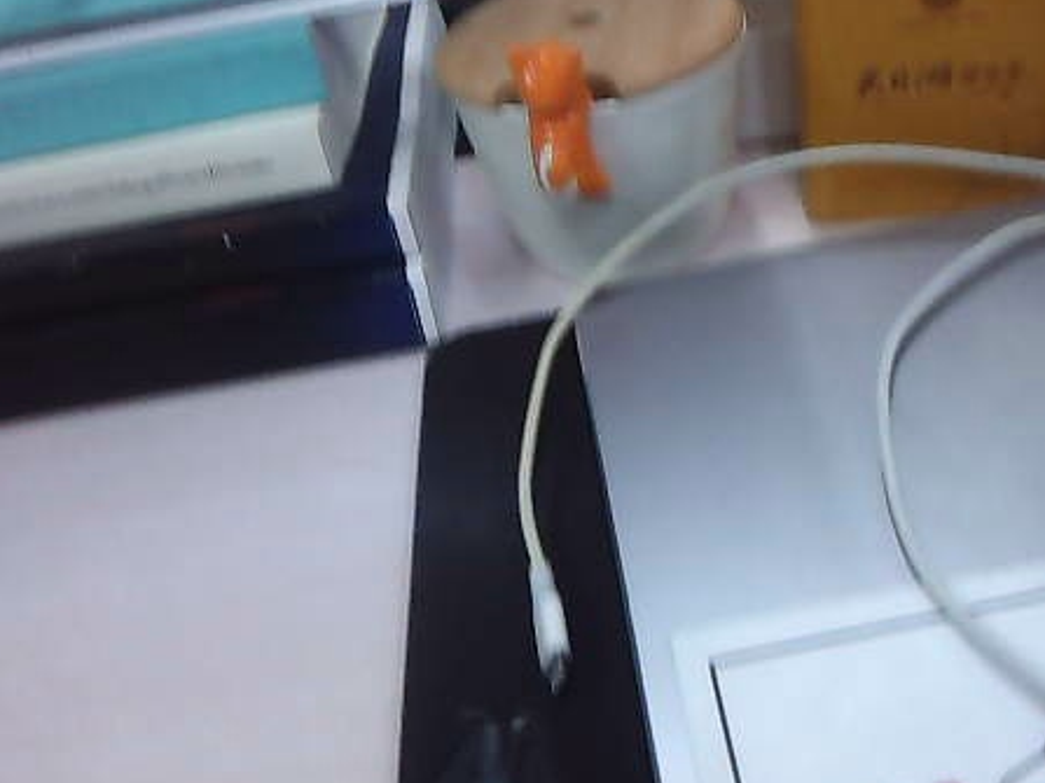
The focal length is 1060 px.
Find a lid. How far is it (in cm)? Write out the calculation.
Pixel: (646, 29)
Endpoints: (443, 45), (741, 20)
Apparent size = sqrt((741 - 443)^2 + (45 - 20)^2) = 299 px
Real size ≈ 10.2 cm
Distance from the camera = focal length * real size / apparent size = 1060 * 10.2 / 299 = 36.2 cm
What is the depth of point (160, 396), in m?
0.36
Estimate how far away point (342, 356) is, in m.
0.36
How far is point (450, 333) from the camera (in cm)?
36.4
